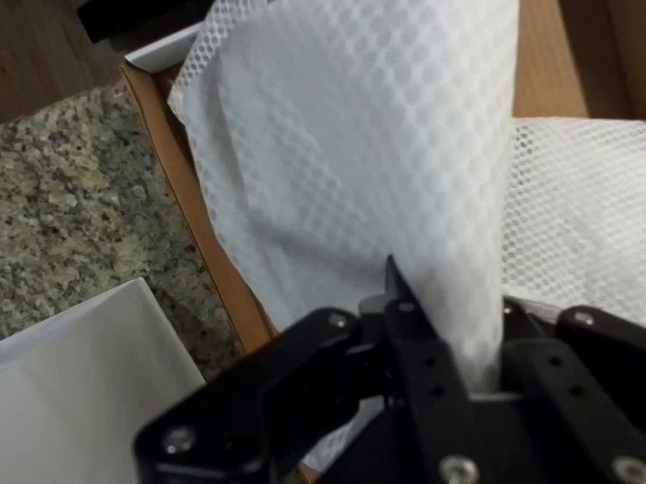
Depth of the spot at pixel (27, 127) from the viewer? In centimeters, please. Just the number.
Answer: 38.8
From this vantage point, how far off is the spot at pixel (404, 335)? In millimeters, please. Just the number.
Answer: 112
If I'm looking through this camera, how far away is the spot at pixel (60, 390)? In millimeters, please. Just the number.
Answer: 285
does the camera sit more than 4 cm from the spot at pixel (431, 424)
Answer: Yes
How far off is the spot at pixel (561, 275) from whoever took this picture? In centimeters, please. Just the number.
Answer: 29.2
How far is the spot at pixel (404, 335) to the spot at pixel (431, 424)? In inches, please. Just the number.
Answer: 1.4
